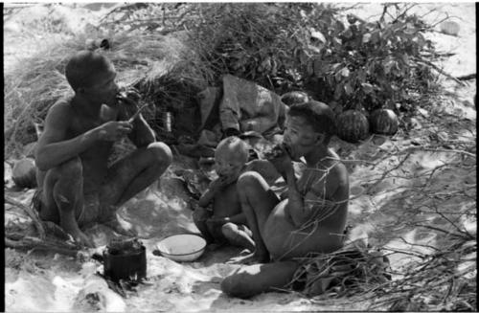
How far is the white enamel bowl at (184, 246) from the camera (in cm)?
473.0
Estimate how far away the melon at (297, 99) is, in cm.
648.0
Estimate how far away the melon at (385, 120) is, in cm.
653.5
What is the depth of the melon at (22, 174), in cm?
539.1
